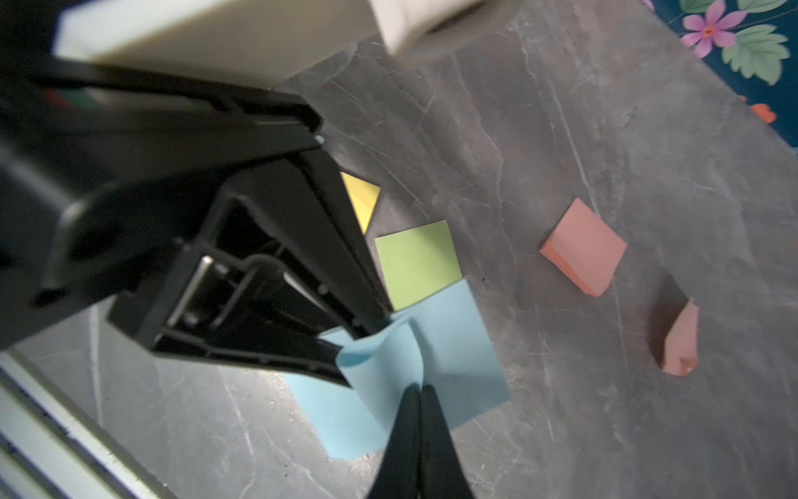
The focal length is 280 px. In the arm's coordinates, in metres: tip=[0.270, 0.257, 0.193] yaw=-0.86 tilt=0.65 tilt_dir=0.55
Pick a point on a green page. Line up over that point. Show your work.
Green page: pixel (419, 262)
Where the gripper would land: (391, 333)
Error right in the image ~ 0.027 m
Error up in the image ~ 0.065 m
Image right, in the arm's axes = (cos(yaw), sin(yaw)) = (cos(-0.86), sin(-0.86)) = (0.652, -0.758)
Image up, in the arm's axes = (-sin(yaw), cos(yaw)) = (0.758, 0.652)
Move = error right * image right + error up * image up = 0.027 * (0.652, -0.758) + 0.065 * (0.758, 0.652) = (0.067, 0.022) m
Target = tip + move = (0.270, 0.257) + (0.067, 0.022) = (0.337, 0.279) m
Length of the move = sqrt(0.067**2 + 0.022**2) = 0.071 m
Lined up before moving (within 0.02 m)? 0.071 >= 0.02, so no
